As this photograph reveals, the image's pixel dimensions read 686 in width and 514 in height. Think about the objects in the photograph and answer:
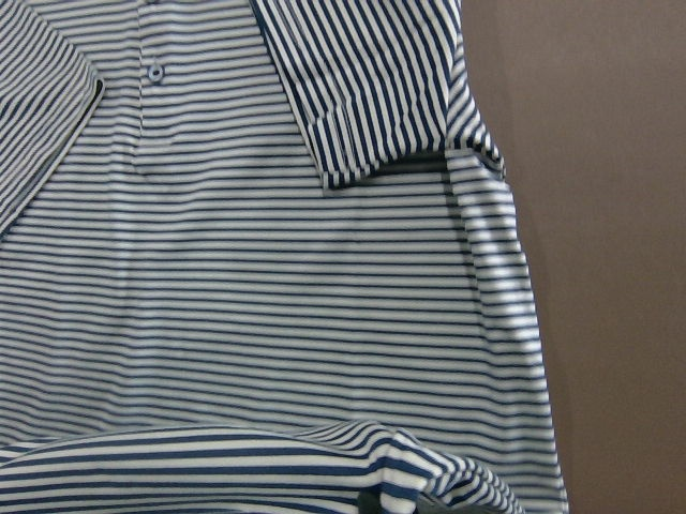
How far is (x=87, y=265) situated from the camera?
0.34 m

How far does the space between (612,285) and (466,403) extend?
97mm

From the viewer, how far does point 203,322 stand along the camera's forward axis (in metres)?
0.32

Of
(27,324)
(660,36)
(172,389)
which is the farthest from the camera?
(27,324)

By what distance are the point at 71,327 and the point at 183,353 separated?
0.289 ft

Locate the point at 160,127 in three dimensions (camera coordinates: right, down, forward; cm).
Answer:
(-12.3, -8.5, 33.1)

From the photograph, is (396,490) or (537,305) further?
(537,305)

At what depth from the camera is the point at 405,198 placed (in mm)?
284

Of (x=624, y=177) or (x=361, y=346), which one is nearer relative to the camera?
(x=624, y=177)

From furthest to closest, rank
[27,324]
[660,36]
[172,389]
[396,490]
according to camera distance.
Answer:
[27,324], [172,389], [660,36], [396,490]

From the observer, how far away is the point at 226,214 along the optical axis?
1.047ft

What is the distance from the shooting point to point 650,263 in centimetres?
24.9

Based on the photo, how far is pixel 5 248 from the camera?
36.4cm

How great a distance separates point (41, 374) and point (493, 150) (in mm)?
334

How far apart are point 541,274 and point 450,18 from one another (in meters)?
0.14

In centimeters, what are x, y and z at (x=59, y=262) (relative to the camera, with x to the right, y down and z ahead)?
(-20.0, 0.5, 34.8)

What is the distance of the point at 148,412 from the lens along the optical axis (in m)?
0.33

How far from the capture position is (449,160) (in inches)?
10.39

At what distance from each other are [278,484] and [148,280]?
0.19 metres

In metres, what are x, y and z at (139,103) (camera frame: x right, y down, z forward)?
(-0.140, -0.104, 0.339)

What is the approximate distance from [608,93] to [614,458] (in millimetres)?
187

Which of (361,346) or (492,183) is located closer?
(492,183)

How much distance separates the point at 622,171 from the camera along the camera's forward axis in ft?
0.83
